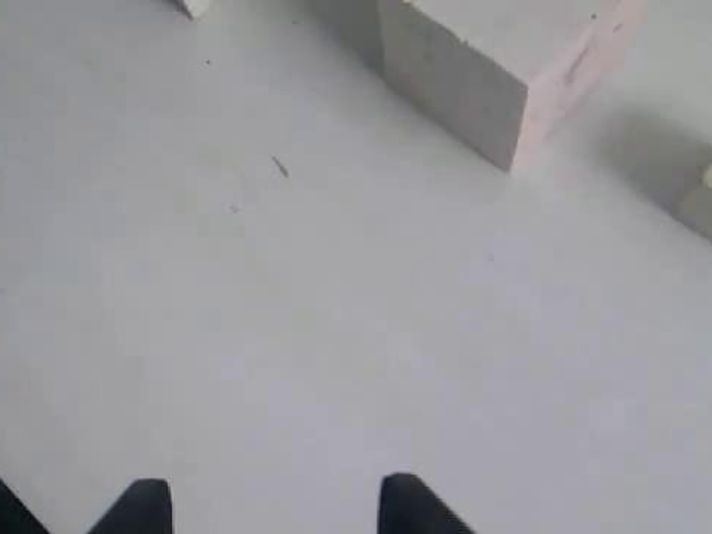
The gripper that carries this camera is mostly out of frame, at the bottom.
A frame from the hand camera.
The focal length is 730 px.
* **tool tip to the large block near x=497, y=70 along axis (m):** 0.203
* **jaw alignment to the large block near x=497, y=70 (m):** right 0.091; up 0.067
